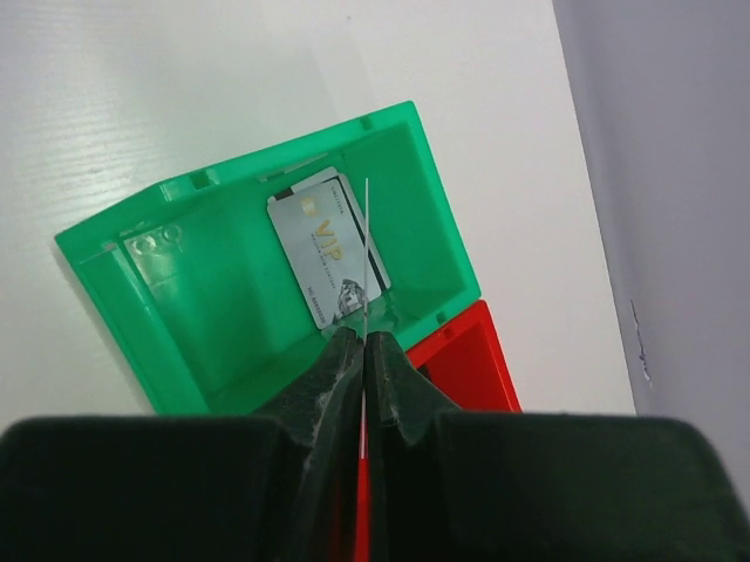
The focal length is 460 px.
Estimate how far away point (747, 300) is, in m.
0.420
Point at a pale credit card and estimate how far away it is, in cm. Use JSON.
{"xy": [316, 216], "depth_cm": 29.3}
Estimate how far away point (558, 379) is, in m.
0.437
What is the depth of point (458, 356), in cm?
29.8
